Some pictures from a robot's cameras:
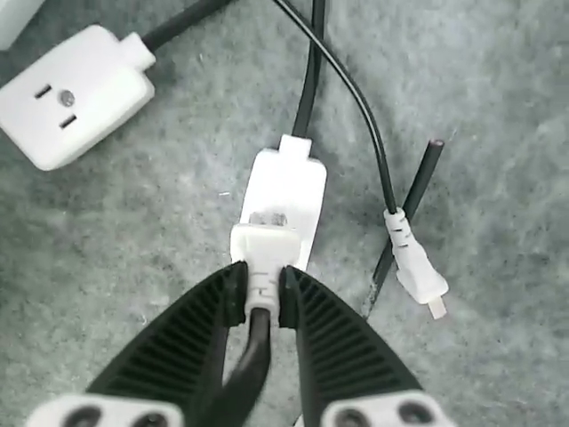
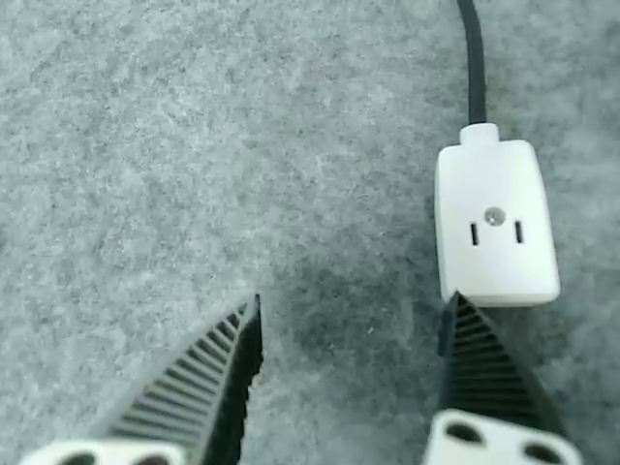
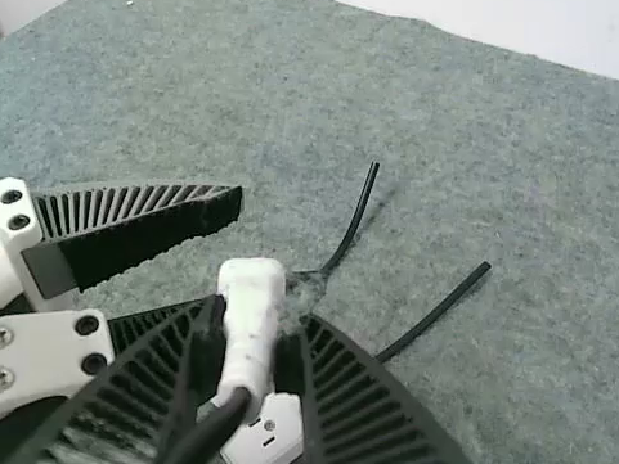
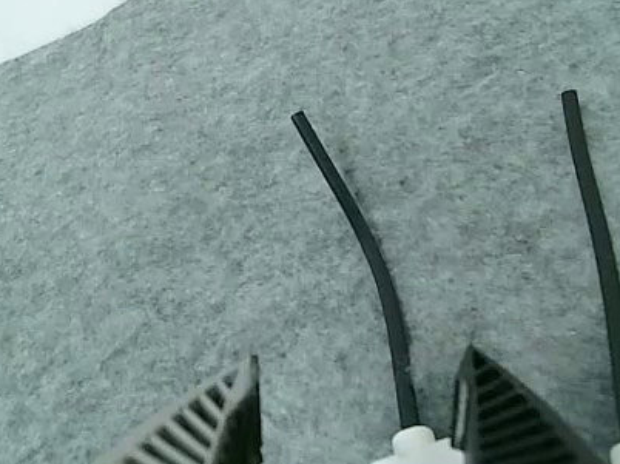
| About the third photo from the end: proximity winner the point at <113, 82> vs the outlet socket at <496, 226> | The outlet socket at <496, 226>. |
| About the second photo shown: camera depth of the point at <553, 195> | 0.140 meters. |
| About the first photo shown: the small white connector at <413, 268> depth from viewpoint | 0.163 meters. |
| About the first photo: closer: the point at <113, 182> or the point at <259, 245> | The point at <259, 245>. |
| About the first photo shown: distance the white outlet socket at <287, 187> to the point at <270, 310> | 0.051 meters. |
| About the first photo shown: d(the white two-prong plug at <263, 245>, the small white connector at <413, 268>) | 0.065 meters. |
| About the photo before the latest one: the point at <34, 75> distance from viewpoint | 0.539 meters. |
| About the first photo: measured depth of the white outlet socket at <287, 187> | 0.155 meters. |
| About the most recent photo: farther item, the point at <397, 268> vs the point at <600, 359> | The point at <397, 268>. |
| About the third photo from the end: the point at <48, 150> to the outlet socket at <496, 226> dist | 0.170 meters. |
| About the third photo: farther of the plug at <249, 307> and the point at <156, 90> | The point at <156, 90>. |
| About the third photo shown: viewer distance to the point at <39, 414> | 0.129 meters. |
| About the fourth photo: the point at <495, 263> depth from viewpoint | 0.221 meters. |
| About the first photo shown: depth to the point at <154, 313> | 0.184 meters. |
